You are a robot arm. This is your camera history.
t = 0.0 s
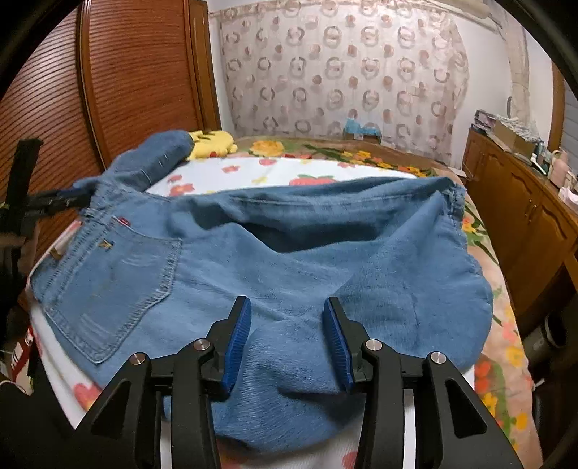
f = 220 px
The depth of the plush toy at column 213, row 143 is 1.05 metres.
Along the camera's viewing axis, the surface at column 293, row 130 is 1.93 metres out.
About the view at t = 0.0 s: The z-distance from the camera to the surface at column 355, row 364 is 0.07 metres.
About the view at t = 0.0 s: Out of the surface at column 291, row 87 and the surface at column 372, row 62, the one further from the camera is the surface at column 291, row 87.
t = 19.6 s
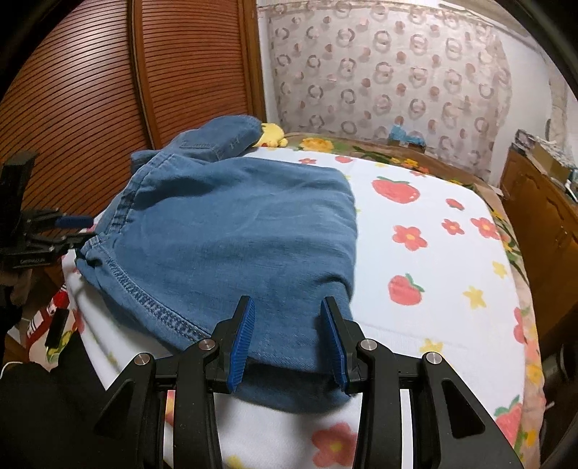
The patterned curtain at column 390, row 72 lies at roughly 1.30 metres from the camera.
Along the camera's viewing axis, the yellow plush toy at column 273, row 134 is 1.14 metres out.
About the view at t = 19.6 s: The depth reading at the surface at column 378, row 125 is 1.67 metres.
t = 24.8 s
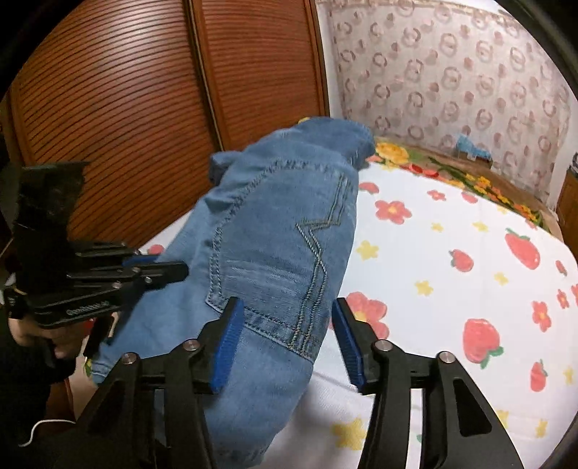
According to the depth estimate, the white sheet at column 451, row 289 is 0.22 metres from the camera.
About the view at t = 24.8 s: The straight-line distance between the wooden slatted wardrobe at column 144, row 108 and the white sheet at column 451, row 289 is 0.78 metres.
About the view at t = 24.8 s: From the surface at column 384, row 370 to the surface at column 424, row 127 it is 2.12 metres.
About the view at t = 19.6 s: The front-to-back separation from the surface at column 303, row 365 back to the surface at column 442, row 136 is 1.30 metres.
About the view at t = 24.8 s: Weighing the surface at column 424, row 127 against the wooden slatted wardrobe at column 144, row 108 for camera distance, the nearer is the wooden slatted wardrobe at column 144, row 108.
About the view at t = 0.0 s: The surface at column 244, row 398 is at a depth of 0.09 metres.
